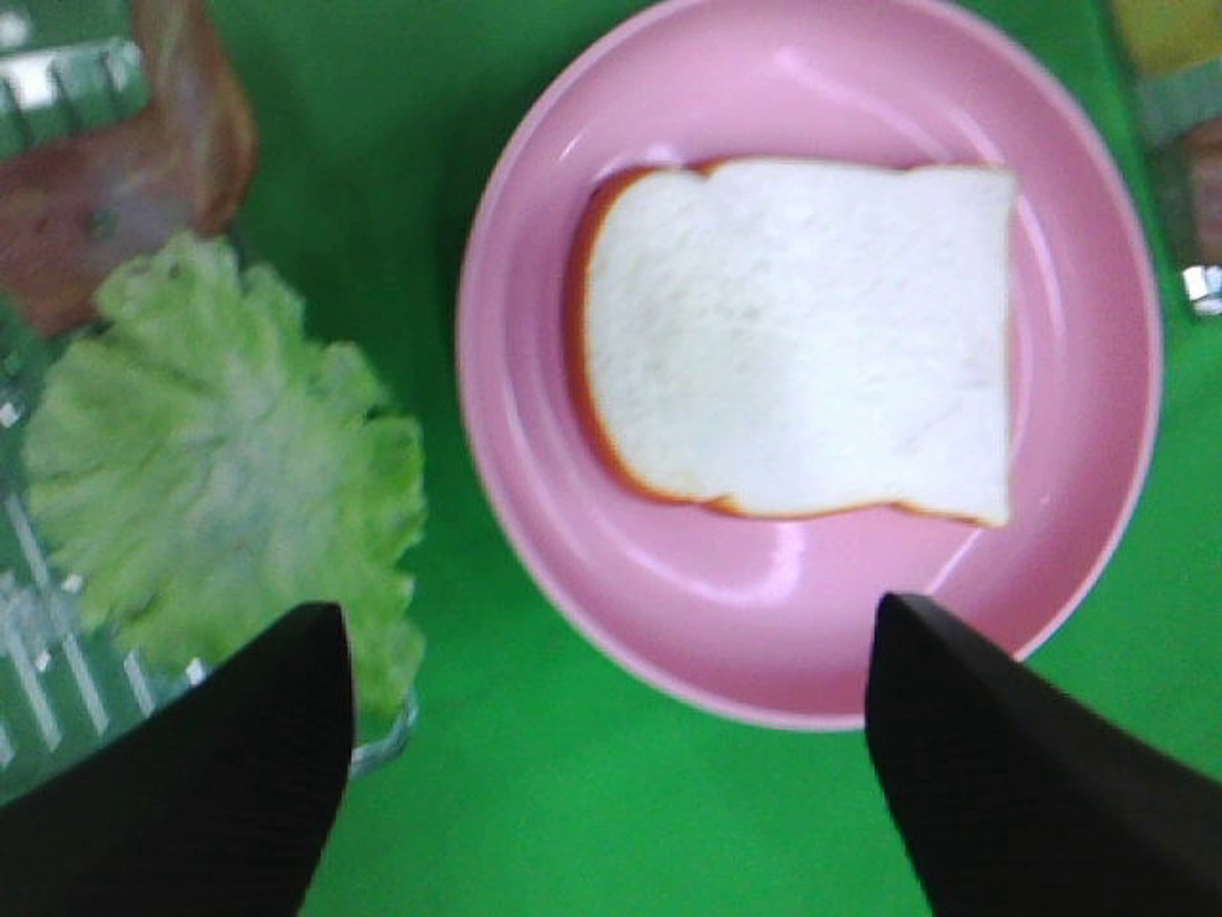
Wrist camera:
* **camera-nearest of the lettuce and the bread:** the lettuce
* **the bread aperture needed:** 12 centimeters
